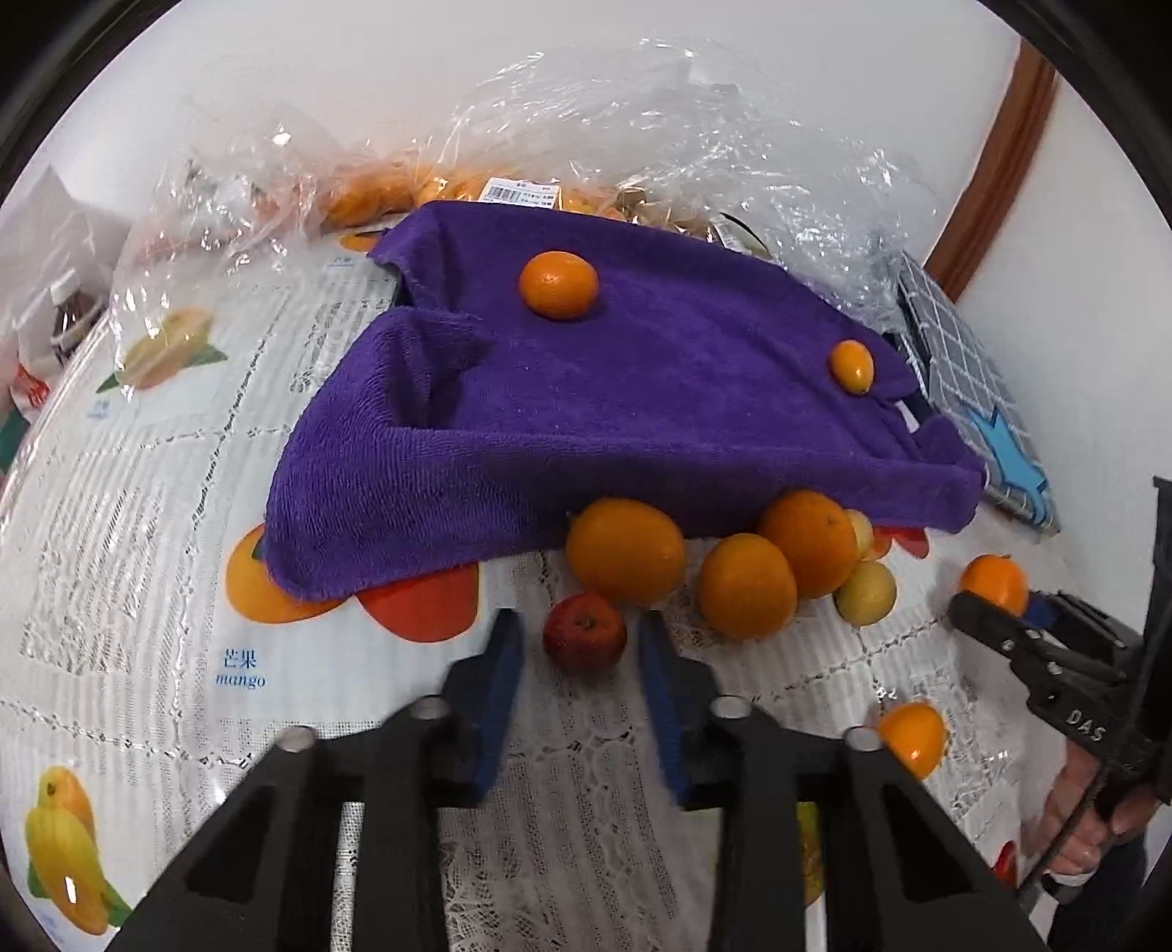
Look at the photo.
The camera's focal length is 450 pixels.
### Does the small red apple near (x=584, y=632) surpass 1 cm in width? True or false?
True

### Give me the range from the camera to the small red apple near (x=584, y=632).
About 11.5 cm

